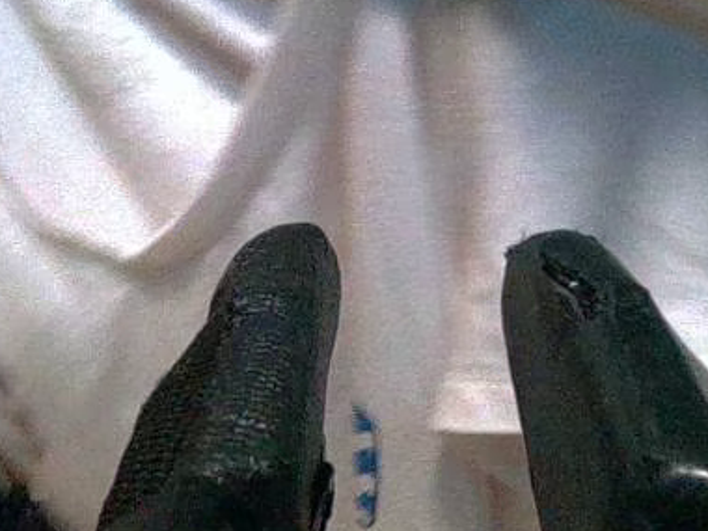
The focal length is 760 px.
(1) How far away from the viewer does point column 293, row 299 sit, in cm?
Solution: The range from the camera to point column 293, row 299 is 7.7 cm.
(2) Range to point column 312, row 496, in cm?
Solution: The camera sees point column 312, row 496 at a depth of 6.6 cm.
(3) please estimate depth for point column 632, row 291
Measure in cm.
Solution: The camera sees point column 632, row 291 at a depth of 7.9 cm.
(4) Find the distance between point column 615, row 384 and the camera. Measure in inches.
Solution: In camera coordinates, point column 615, row 384 has a depth of 2.7 in.
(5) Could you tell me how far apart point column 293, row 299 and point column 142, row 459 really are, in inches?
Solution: Point column 293, row 299 and point column 142, row 459 sit about 0.8 in from each other.
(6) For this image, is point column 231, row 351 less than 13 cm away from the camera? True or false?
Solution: True
